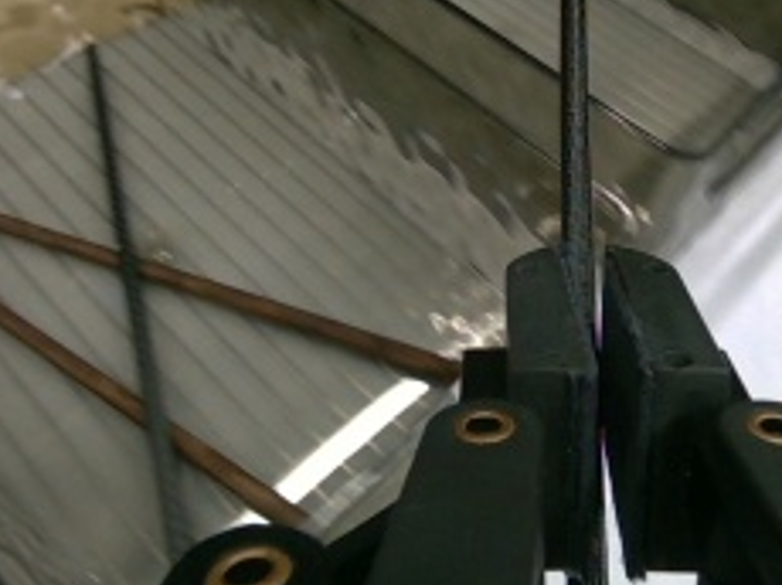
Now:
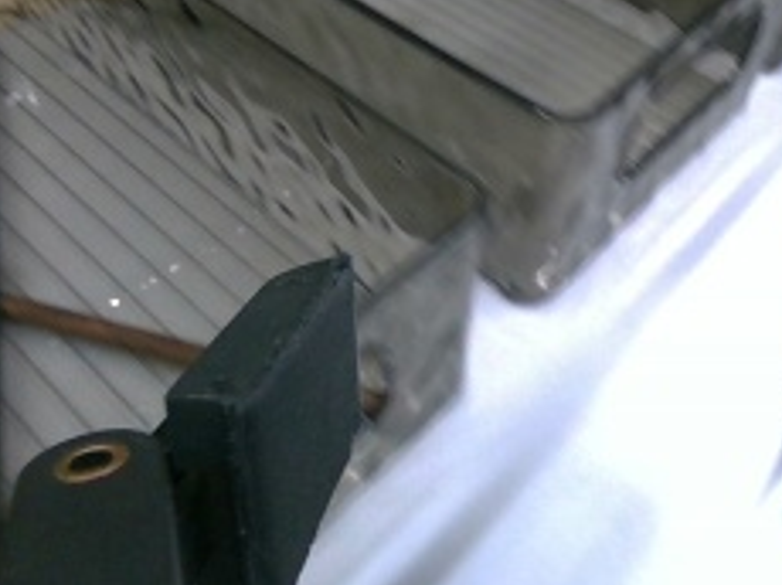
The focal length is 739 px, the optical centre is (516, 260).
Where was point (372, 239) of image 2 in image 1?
[500, 238]
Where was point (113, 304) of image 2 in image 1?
[278, 286]
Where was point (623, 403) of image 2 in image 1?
hidden
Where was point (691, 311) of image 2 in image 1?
[758, 310]
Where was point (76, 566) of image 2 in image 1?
on the gripper
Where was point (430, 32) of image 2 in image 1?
[522, 42]
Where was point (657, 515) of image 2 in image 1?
hidden
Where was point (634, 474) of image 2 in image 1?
hidden
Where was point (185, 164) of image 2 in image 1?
[322, 161]
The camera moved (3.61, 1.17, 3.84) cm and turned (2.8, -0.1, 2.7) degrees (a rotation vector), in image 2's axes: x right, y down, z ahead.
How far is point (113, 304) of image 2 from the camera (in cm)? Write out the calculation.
Same point in image 1: (278, 286)
Lens distortion: small
With the camera's turn undone = (278, 286) rotated by (-2.8, 0.1, -2.7) degrees = (281, 333)
Parallax in x = 281 - 113 = 168 px
Pixels from centre = 281 - 516 = -235 px
Depth = (focal length * move right - pixels from centre * move ahead) / parallax = (739 * 3.61 - (-235) * 3.84) / 168 = (2667.79 - (-902.4)) / 168 = 3570.19 / 168 = 21.3 cm
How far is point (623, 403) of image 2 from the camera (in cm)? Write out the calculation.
Same point in image 1: hidden, so can't triangulate
Depth: about 21.3 cm
